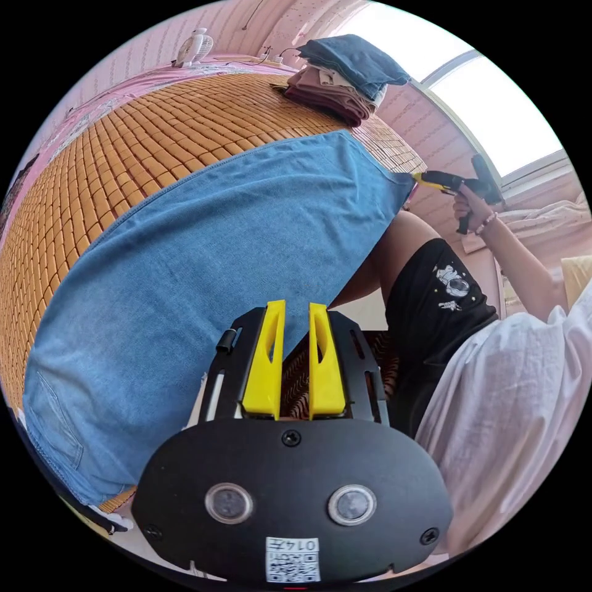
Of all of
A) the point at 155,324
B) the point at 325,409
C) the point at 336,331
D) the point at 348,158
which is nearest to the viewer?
the point at 325,409

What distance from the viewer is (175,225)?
16.5 cm

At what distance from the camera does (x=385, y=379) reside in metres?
0.290

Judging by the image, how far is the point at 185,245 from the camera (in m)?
0.168

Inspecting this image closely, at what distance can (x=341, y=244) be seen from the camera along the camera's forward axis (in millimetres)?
250

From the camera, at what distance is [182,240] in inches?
6.60

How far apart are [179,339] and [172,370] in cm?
3.4

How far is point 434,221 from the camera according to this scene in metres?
1.292

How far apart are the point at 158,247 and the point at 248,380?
19.1 cm

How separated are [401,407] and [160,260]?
14.79 inches

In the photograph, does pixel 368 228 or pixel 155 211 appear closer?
pixel 155 211

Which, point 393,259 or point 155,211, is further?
point 393,259

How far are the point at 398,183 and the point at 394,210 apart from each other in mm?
133

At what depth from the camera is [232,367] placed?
0.074 metres

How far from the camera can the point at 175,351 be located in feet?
0.490

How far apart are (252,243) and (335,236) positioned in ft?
0.409

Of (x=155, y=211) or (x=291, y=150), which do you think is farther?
(x=291, y=150)

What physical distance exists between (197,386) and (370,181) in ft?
1.633

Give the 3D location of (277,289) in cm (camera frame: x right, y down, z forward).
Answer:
(-2.5, -1.5, 20.1)

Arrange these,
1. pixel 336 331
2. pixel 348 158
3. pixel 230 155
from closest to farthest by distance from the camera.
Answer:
1. pixel 336 331
2. pixel 230 155
3. pixel 348 158

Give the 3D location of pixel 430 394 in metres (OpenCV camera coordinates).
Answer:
(0.163, 0.114, 0.159)

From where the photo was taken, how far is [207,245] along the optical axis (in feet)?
0.584

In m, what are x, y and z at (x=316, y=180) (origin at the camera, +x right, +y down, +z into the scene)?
(0.030, -0.208, 0.254)
